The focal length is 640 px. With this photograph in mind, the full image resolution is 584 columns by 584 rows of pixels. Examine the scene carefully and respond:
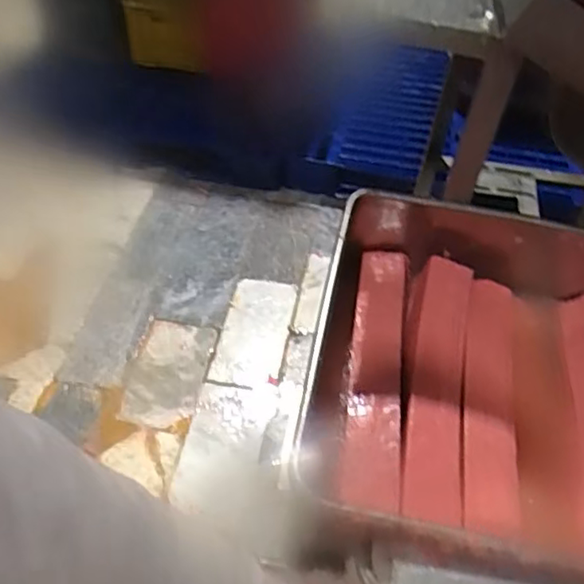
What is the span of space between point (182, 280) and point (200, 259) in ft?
0.40

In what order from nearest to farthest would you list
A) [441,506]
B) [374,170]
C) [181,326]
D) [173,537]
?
[173,537] → [441,506] → [181,326] → [374,170]

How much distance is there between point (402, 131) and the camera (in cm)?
242.4

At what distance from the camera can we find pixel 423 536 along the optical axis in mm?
796

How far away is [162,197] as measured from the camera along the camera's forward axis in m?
2.38

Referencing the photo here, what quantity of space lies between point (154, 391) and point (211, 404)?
180 millimetres

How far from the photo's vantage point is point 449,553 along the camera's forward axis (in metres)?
0.80

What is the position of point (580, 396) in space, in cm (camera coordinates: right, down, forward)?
(55.1, 19.9, 121.8)

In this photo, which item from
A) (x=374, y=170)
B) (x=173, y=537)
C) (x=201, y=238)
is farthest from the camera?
(x=374, y=170)

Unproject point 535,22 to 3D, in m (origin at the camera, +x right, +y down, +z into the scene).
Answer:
(0.408, -0.452, 1.069)

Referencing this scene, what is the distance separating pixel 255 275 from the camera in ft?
7.04

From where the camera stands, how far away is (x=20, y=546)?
9.61 inches

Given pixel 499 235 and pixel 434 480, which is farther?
pixel 499 235

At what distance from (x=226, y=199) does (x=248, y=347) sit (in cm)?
77.7

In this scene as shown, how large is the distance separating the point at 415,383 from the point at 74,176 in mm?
1934

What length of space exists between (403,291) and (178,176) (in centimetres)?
145.1

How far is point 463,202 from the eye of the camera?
1310 mm

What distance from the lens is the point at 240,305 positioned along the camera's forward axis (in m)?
1.95

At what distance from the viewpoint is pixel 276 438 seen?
5.511 feet

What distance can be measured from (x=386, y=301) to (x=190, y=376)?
724mm

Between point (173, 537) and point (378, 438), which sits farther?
point (378, 438)

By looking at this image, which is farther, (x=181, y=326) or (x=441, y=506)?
(x=181, y=326)

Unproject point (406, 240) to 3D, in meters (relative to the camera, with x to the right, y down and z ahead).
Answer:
(0.245, -0.111, 1.365)
